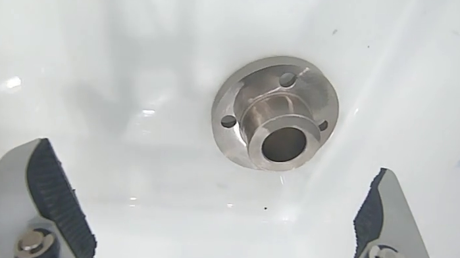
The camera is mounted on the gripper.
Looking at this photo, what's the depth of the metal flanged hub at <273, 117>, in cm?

12.3 centimetres

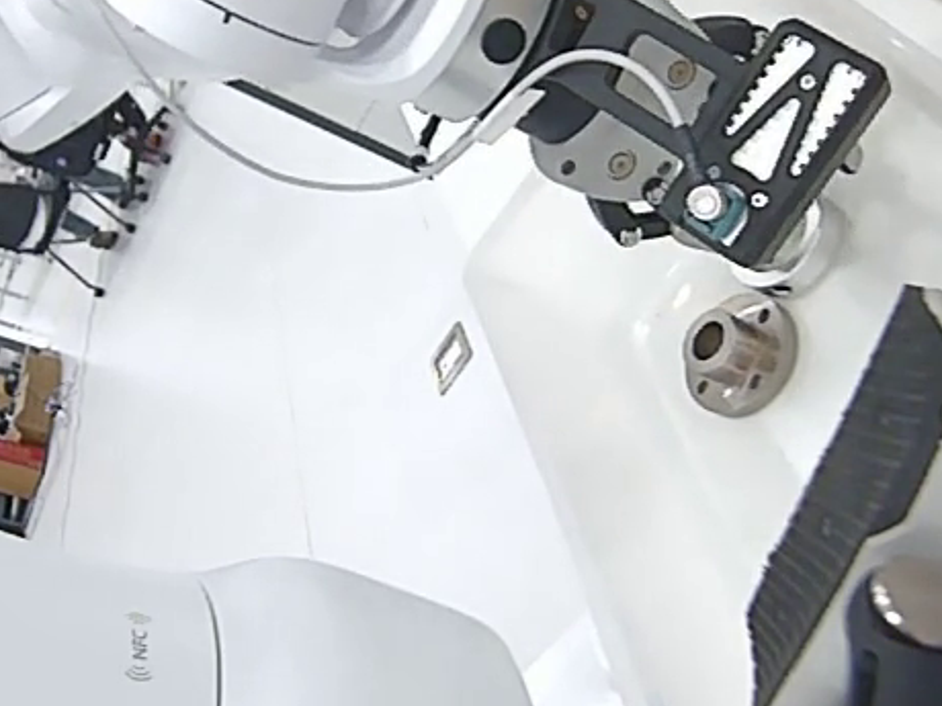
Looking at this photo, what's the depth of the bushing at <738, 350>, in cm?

41.4 centimetres

